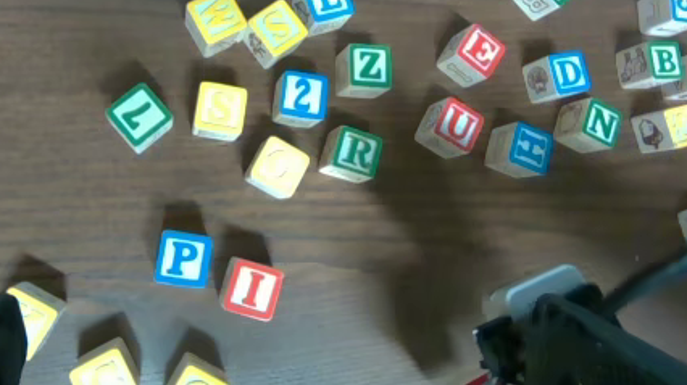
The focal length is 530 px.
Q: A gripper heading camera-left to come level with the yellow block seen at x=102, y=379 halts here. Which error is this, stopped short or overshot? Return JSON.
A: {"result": "stopped short"}
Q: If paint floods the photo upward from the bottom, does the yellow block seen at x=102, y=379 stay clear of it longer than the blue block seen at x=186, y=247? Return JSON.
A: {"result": "no"}
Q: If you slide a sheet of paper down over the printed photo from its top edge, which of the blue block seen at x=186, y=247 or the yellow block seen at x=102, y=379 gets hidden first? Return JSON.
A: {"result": "the blue block"}
